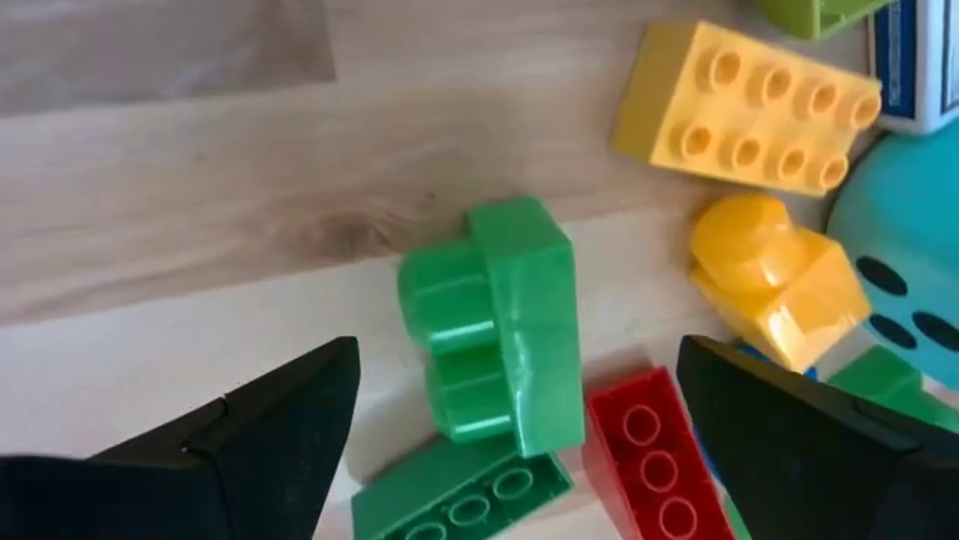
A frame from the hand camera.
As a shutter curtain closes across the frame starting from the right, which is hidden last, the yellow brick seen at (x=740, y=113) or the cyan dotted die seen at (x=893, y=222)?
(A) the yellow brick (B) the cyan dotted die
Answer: A
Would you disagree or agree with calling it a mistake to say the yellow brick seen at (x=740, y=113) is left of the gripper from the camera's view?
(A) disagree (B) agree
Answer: B
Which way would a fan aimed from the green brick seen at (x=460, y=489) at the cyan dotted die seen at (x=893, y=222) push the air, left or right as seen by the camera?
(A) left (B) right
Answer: B
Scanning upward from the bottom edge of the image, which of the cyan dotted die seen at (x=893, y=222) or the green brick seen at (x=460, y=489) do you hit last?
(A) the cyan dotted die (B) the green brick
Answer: A
